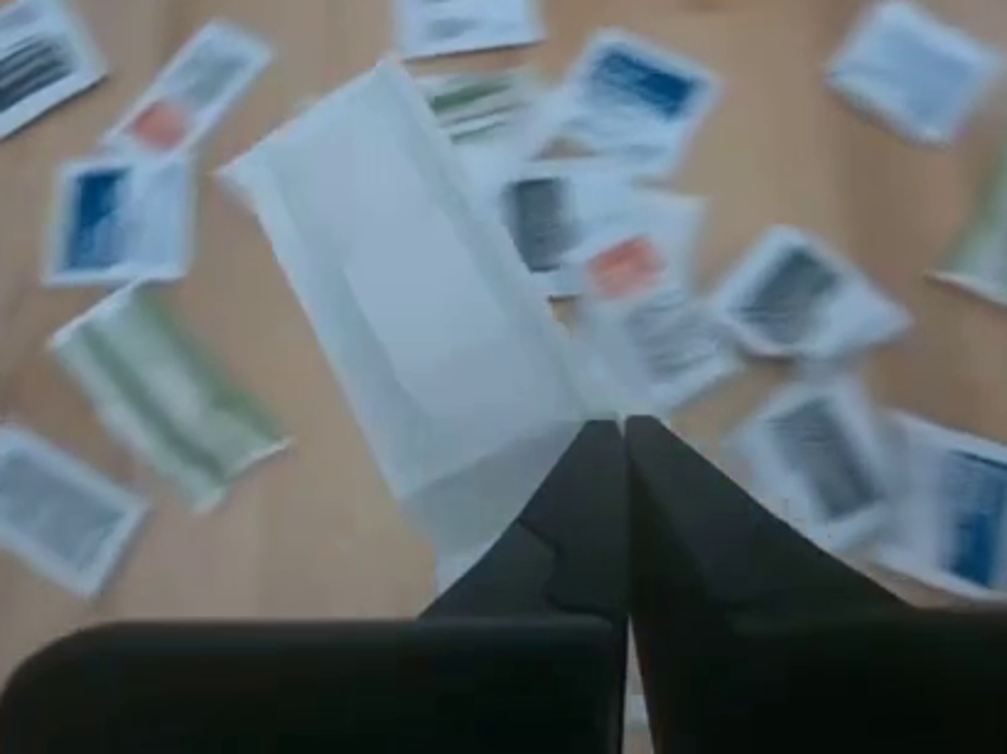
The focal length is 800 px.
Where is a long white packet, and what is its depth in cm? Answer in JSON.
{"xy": [440, 335], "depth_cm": 11.7}
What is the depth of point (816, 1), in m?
0.308
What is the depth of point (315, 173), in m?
0.126
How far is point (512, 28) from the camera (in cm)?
30.4
